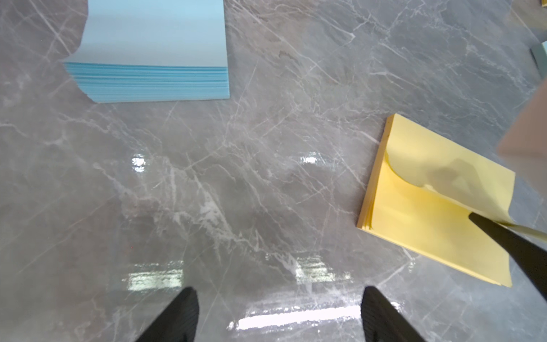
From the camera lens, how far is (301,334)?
0.149m

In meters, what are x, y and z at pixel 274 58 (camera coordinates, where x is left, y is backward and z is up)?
(-0.001, -0.160, 0.071)

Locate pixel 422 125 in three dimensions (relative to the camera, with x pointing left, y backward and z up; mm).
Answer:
(-110, -173, 32)

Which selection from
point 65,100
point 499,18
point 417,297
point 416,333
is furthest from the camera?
point 499,18

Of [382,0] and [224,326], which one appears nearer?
[224,326]

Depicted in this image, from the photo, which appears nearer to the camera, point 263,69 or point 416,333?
point 416,333

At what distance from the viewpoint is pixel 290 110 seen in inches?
6.25

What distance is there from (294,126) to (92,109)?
0.119m

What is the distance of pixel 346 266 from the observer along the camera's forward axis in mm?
156

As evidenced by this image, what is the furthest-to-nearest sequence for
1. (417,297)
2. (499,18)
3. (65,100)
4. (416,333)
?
(499,18)
(417,297)
(65,100)
(416,333)

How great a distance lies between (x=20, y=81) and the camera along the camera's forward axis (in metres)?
0.137

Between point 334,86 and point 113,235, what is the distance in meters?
0.160

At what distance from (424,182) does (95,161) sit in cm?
20.1

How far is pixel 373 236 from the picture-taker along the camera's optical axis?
0.160 metres

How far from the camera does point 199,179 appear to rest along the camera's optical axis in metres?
0.147

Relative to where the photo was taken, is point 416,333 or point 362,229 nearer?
point 416,333

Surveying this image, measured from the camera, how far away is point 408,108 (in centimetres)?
17.2

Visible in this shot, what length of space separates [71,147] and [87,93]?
3.0 centimetres

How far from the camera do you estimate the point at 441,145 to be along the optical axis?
0.165 metres

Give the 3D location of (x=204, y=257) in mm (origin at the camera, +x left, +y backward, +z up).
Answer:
(40, -144, -47)

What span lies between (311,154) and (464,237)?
0.117m

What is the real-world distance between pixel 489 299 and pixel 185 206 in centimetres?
21.8

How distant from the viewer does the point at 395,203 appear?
155 mm
